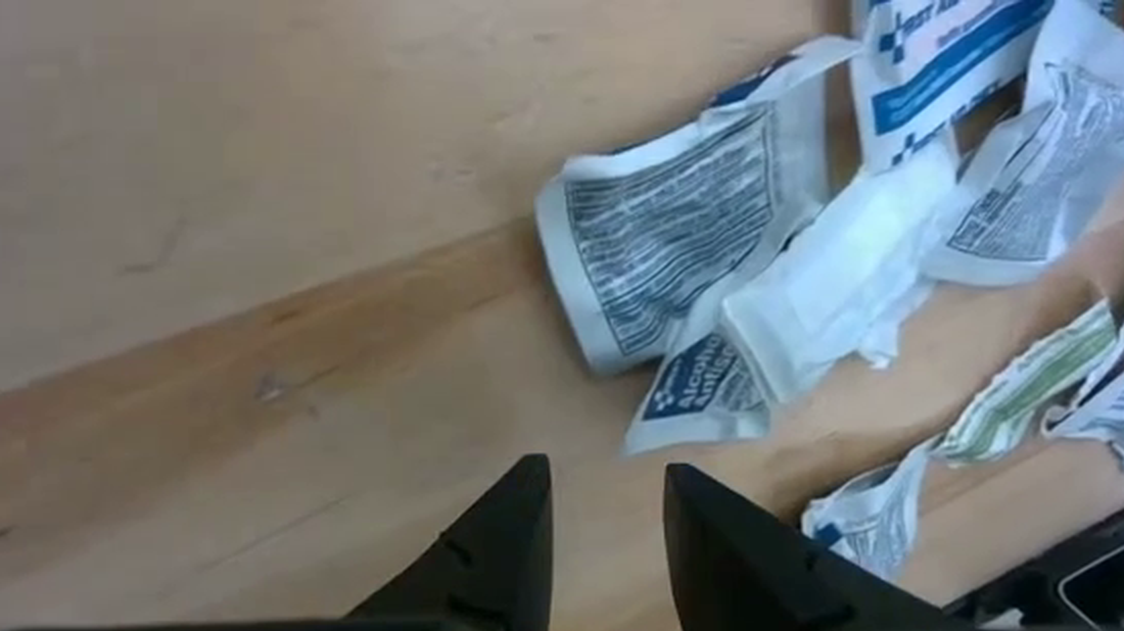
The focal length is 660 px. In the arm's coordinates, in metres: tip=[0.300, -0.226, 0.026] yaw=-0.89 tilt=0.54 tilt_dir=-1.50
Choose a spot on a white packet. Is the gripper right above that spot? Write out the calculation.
White packet: at (669, 213)
Spot straight below the gripper: (578, 439)
Gap right in the picture ≈ 0.013 m
Gap up in the picture ≈ 0.043 m
Picture right, in the arm's axes = (cos(yaw), sin(yaw)) = (cos(-0.89), sin(-0.89)) = (0.629, -0.777)
Picture up, in the arm's axes = (-sin(yaw), cos(yaw)) = (0.777, 0.629)
Move = gap right * picture right + gap up * picture up = 0.013 * (0.629, -0.777) + 0.043 * (0.777, 0.629) = (0.042, 0.017) m
Goal = tip + move = (0.300, -0.226) + (0.042, 0.017) = (0.342, -0.209) m
Distance to move = sqrt(0.042^2 + 0.017^2) = 0.045 m
Lined up (within 0.02 m)? 0.045 >= 0.02, so no
